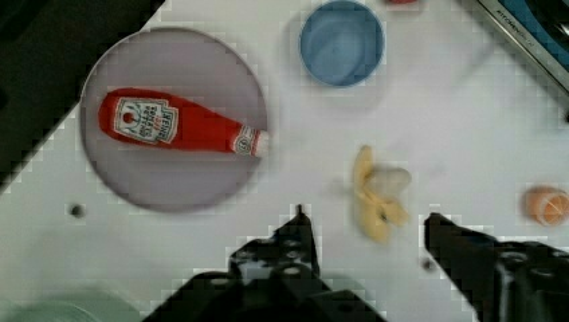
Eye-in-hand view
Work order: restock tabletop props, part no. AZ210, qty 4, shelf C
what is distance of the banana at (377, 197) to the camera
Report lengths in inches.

Approximately 21.8 in

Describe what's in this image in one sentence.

A wrist-camera view of a white table with a red bottle on a round grey-mauve plate, a small blue bowl, a yellow object like a peeled banana, an orange item at the right, and black gripper parts at the bottom.

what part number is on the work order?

AZ210

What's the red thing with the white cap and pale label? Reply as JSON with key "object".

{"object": "ketchup bottle"}

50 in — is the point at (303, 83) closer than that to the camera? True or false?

True

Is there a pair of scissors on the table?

No, none visible

